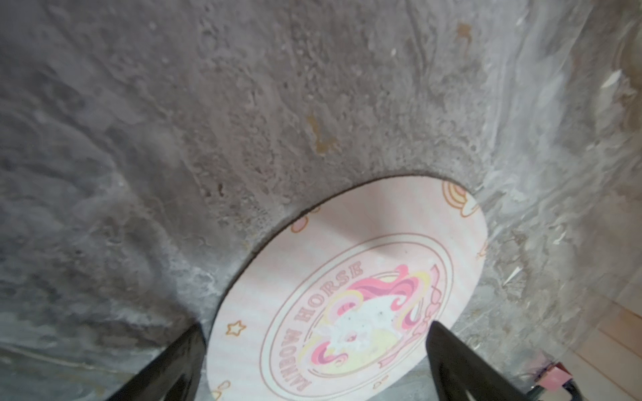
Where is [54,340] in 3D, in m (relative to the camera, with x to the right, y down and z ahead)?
(-0.086, 0.042, 0.073)

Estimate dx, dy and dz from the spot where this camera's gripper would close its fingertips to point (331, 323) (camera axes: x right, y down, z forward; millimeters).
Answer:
(8, 10, 26)

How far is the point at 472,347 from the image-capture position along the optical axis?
221 mm

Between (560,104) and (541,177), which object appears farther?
(541,177)

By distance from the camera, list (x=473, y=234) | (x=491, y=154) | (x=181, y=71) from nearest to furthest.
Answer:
1. (x=181, y=71)
2. (x=491, y=154)
3. (x=473, y=234)

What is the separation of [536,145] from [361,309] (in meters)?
0.13

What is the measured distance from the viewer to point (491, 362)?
0.884ft

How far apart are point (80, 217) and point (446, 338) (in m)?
0.12

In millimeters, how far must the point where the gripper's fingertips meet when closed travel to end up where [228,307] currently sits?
38

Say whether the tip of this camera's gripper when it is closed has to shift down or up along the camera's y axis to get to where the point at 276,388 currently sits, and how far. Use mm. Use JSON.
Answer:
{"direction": "down", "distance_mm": 49}

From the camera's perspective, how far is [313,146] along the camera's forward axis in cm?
7.7

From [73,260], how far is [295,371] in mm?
114

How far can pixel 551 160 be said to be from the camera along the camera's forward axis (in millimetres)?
131

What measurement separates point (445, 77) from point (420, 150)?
1.01 inches

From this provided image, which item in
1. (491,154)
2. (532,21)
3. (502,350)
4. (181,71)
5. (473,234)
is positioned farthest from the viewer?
(502,350)

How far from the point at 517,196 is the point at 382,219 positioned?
9.7 centimetres

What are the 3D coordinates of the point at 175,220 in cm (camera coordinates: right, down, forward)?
(-4.4, 0.5, 7.1)

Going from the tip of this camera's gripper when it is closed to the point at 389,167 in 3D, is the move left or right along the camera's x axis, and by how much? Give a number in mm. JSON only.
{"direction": "right", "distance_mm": 30}

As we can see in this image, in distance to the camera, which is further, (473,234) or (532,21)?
(473,234)

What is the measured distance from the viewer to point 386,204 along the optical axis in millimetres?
100

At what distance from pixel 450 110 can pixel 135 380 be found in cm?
13.9

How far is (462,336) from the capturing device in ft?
0.66

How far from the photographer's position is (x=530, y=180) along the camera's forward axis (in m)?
0.13

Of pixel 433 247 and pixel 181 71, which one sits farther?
pixel 433 247

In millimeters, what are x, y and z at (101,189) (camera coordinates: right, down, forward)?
(-58, -4, 61)

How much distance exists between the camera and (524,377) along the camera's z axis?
376 millimetres

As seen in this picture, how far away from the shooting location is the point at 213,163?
68 millimetres
